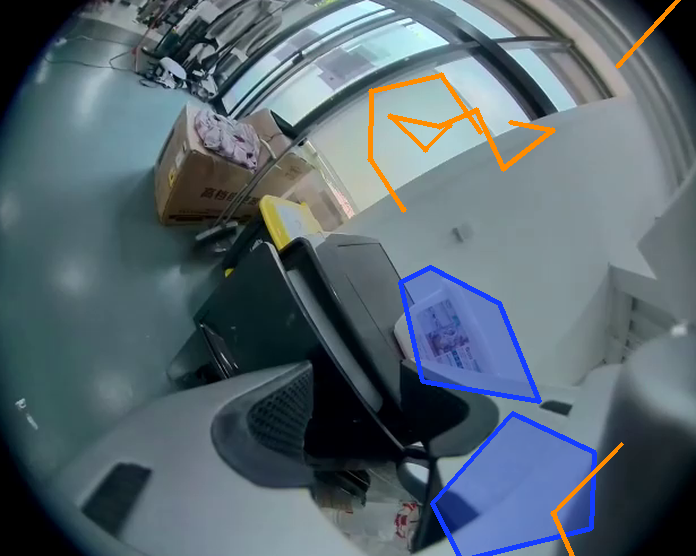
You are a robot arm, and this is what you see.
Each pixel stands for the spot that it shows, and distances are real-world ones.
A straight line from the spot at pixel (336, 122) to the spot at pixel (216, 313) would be 162.1 cm long.
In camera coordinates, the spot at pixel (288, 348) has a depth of 10.6 cm.
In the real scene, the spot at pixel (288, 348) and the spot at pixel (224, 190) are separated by 102.1 cm, point to point.
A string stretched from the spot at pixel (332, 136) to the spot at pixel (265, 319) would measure 156.1 cm.
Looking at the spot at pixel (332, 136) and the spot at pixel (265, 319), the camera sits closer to the spot at pixel (265, 319).
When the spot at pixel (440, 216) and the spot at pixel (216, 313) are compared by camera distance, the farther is the spot at pixel (440, 216).
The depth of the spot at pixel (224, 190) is 74.2 cm.
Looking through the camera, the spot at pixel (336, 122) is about 110.5 cm away.
